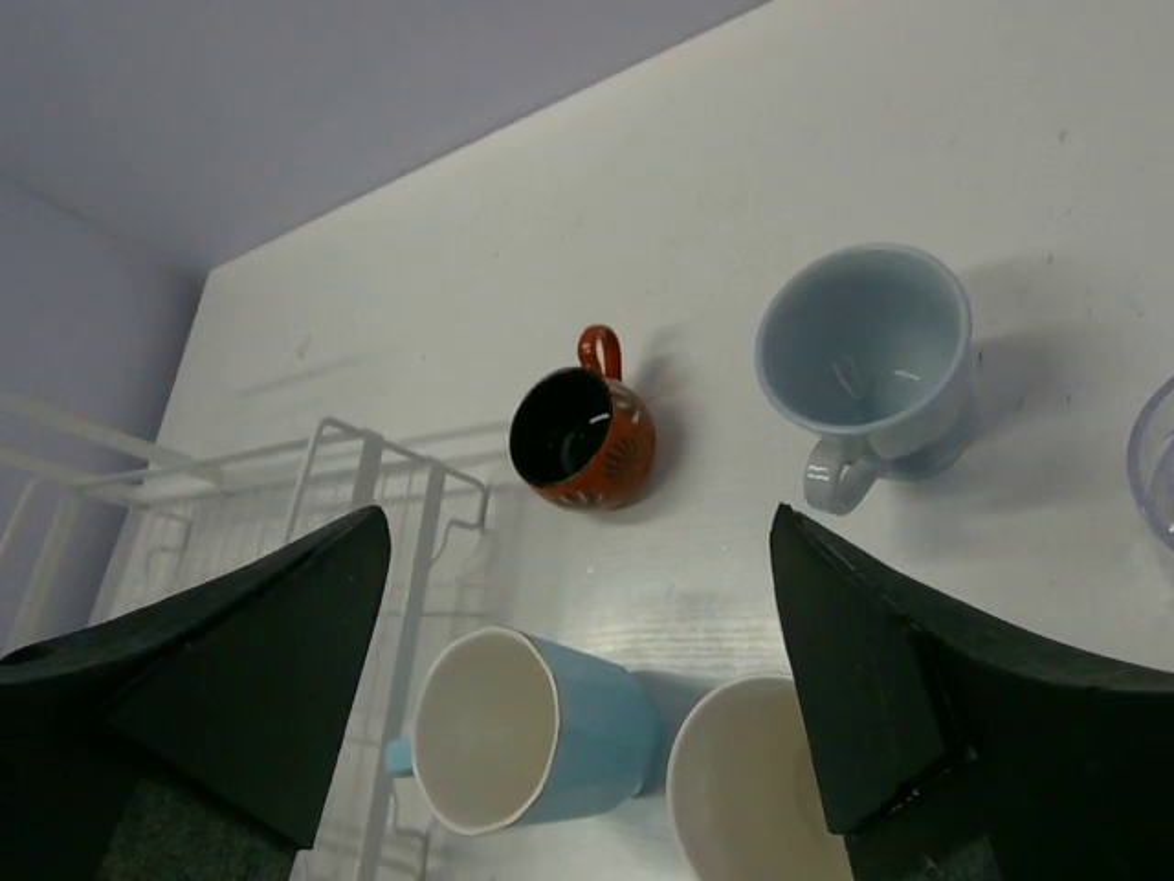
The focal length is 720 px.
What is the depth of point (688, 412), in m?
0.44
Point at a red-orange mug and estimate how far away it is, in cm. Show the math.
Location: (580, 430)
Endpoints: (541, 381), (648, 476)
Size in pixels = √((648 − 541)² + (476 − 381)²) = 143 px
Physical size ≈ 8.6 cm
Distance = focal length × physical size ÷ size in pixels = 720 × 8.6 ÷ 143 = 43.3 cm
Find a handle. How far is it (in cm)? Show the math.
Location: (597, 338)
Endpoints: (599, 325), (599, 373)
Size in pixels = 373 − 325 = 48 px
Physical size ≈ 2.8 cm
Distance = focal length × physical size ÷ size in pixels = 720 × 2.8 ÷ 48 = 42.0 cm
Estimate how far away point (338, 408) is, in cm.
64.2
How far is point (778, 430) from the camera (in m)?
0.40
